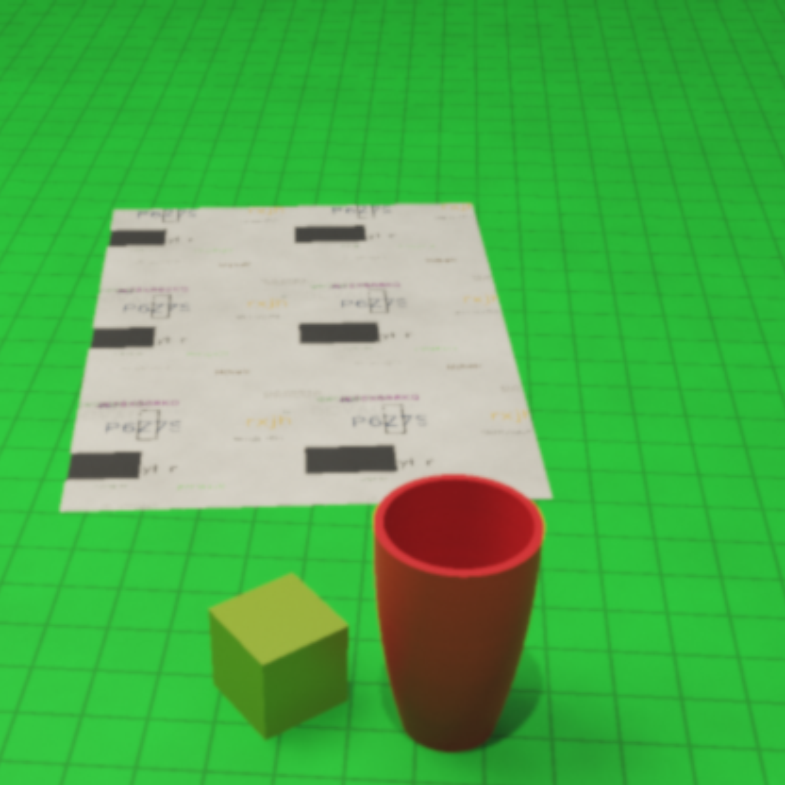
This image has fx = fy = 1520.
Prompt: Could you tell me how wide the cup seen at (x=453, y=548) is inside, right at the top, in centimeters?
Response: 4.9 cm

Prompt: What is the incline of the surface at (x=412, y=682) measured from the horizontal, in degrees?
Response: 81°

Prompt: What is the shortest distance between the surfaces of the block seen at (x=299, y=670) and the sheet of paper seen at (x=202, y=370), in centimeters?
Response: 9.1 cm

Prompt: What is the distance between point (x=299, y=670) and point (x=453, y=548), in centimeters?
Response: 6.8 cm

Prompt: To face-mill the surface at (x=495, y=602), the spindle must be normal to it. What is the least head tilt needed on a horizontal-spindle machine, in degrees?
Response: 2°

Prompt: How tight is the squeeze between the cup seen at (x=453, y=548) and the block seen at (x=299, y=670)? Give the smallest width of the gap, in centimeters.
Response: 1.2 cm

